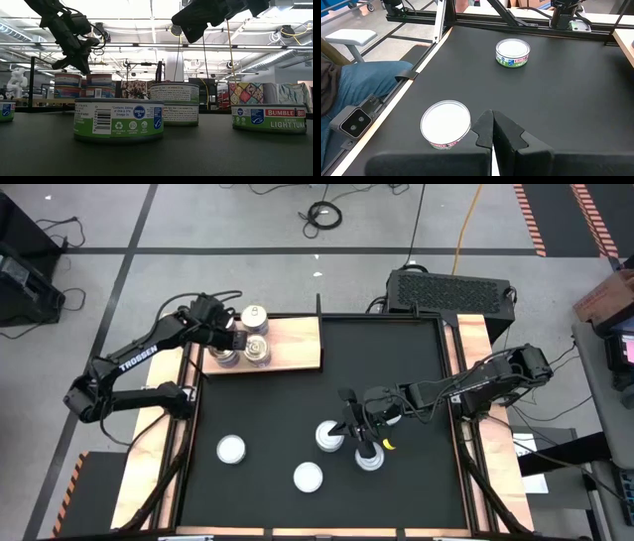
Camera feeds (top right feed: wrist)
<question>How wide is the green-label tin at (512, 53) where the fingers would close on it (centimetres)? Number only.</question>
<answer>8.1</answer>
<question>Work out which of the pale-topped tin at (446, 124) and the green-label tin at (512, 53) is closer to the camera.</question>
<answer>pale-topped tin</answer>
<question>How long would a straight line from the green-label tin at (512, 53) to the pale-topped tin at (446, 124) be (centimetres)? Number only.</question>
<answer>23.6</answer>
